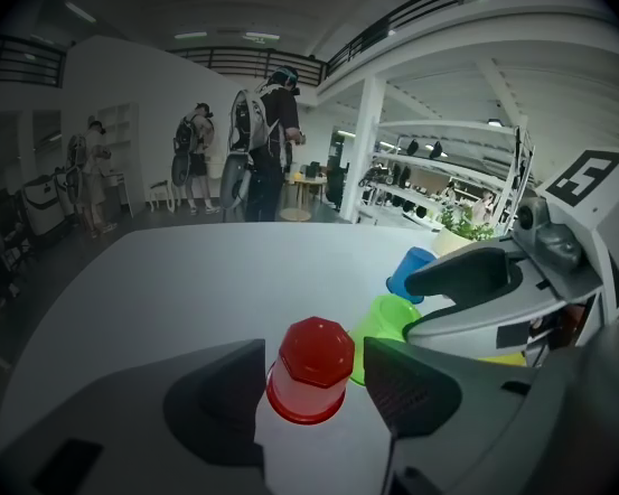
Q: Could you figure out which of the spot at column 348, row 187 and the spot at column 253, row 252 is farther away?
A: spot at column 348, row 187
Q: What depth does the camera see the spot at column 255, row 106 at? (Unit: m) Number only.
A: 1.05
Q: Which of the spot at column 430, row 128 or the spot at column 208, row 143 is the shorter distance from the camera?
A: spot at column 430, row 128
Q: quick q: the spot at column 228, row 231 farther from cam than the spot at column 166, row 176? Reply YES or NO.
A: NO.
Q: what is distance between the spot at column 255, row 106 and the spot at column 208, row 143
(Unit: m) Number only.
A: 2.44
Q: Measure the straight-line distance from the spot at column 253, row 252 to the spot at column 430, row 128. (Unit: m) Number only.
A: 2.41
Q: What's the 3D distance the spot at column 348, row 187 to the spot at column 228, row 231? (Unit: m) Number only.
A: 3.14
